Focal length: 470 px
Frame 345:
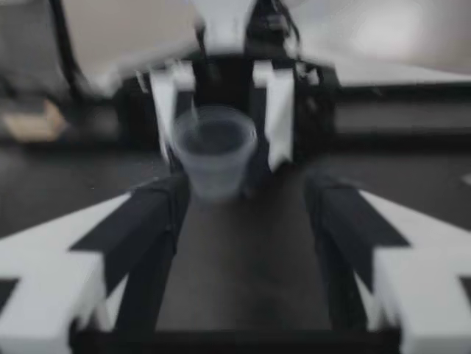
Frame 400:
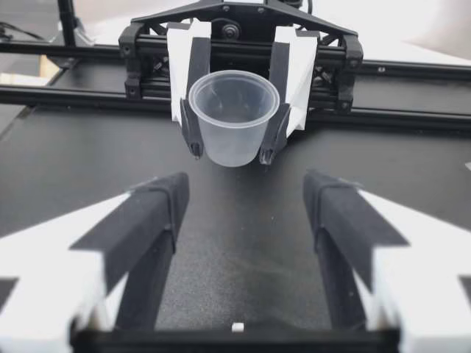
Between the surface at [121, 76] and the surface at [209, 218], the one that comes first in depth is the surface at [209, 218].
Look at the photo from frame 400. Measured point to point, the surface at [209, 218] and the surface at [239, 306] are 12 cm apart.
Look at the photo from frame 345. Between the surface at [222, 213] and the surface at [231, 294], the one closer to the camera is the surface at [231, 294].
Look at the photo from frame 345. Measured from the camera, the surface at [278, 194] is 58 cm away.
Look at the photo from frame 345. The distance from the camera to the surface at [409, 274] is 6 cm.
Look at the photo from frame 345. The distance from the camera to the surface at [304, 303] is 42 cm.
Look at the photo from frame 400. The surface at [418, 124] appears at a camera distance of 66 cm.
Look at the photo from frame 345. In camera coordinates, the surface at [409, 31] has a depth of 85 cm.
